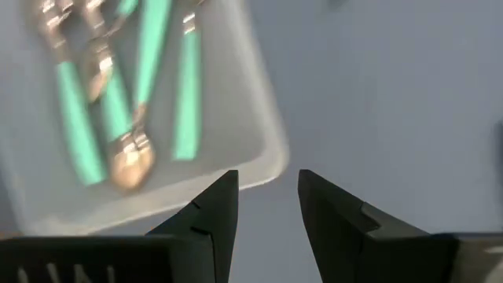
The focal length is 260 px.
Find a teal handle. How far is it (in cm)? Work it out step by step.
Pixel: (81, 140)
Endpoints: (60, 63), (93, 183)
Apparent size = √((93 − 60)² + (183 − 63)²) = 124 px
Real size ≈ 11.0 cm
Distance from the camera = focal length × real size ÷ apparent size = 260 × 11.0 ÷ 124 = 23.1 cm
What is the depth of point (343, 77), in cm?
23.2
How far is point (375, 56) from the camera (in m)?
0.232
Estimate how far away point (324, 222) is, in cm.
8.0
